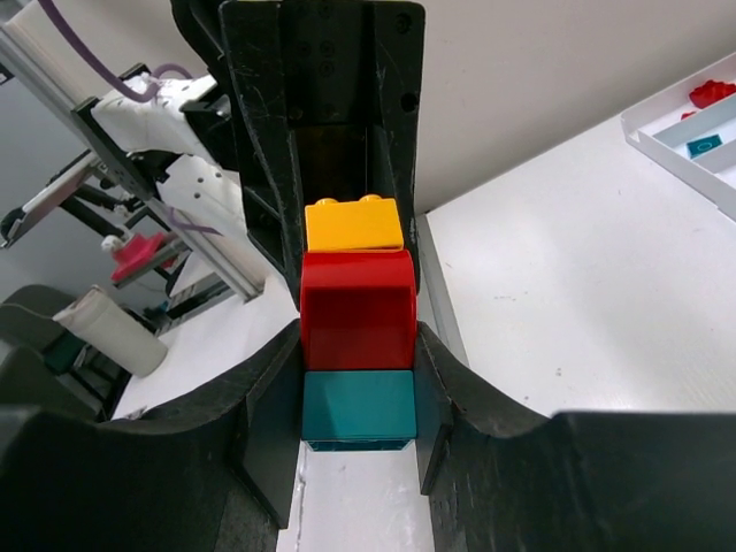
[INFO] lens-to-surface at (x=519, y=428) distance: 6.6 centimetres
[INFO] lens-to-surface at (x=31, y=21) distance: 60.2 centimetres
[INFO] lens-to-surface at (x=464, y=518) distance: 6.6 centimetres
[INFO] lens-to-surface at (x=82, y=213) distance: 130.6 centimetres
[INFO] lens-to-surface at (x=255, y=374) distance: 9.6 centimetres
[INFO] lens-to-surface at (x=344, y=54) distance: 19.5 centimetres
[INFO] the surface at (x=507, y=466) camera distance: 4.8 centimetres
